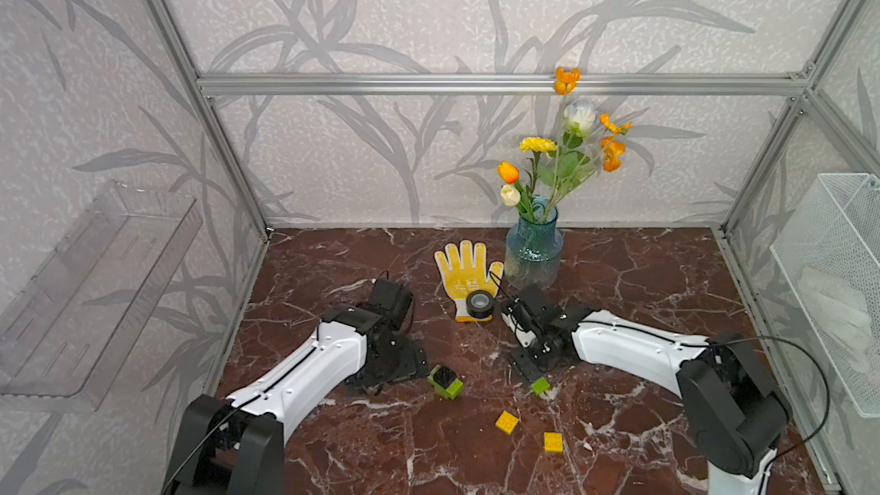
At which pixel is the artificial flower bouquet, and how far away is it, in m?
(555, 172), 0.968 m
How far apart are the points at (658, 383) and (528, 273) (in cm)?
52.9
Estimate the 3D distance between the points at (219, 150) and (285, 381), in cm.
74.6
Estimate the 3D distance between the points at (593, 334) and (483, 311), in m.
0.42
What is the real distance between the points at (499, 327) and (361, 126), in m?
0.52
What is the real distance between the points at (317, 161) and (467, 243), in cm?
39.4
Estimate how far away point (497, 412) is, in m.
0.92
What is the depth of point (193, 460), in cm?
44.6
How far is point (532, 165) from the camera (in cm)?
98.4
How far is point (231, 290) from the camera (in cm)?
114.2
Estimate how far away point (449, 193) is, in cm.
120.1
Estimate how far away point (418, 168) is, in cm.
114.7
